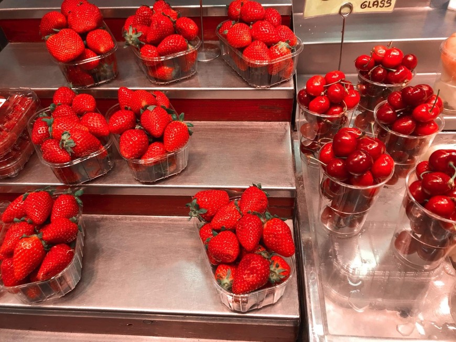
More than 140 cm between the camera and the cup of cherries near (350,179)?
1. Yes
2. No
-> 2
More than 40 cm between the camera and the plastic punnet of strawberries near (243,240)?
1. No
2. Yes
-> 2
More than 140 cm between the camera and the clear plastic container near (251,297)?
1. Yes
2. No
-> 2
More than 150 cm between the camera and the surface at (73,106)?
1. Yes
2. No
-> 2
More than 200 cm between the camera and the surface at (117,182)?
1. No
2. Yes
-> 1
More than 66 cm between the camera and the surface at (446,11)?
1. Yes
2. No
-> 1
